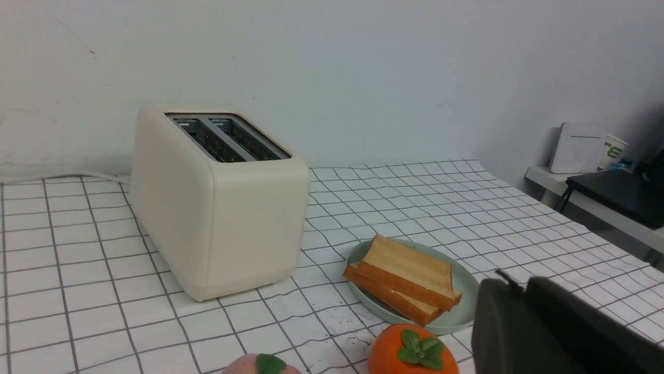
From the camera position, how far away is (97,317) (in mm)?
470

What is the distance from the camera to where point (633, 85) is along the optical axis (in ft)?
4.295

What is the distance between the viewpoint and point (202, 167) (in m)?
0.450

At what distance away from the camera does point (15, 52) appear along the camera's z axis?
1.983 feet

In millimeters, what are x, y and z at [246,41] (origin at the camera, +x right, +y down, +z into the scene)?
(-140, -238, 741)

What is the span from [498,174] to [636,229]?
1.083ft

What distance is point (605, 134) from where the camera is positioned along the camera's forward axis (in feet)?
4.277

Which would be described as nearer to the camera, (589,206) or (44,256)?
(44,256)

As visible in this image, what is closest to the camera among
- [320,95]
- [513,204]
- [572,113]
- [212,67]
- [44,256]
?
[44,256]

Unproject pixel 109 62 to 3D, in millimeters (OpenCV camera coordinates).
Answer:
(-318, -184, 664)

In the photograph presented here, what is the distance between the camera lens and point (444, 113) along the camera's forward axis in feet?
3.365

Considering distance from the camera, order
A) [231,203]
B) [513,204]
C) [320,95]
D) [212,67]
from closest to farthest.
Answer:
1. [231,203]
2. [212,67]
3. [320,95]
4. [513,204]

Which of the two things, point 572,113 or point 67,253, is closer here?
point 67,253

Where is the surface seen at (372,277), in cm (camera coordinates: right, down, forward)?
(4.5, 10.0, 55.8)

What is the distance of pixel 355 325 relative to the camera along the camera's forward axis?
1.780ft

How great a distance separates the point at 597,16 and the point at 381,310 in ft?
3.089

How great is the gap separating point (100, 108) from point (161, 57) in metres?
0.116

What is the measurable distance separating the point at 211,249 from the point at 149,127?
172mm

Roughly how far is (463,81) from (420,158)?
0.189 meters

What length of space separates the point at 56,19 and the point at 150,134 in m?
0.230

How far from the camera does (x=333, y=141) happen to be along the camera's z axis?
0.920m

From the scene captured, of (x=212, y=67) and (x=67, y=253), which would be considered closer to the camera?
(x=67, y=253)

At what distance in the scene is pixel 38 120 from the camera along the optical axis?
65.7cm
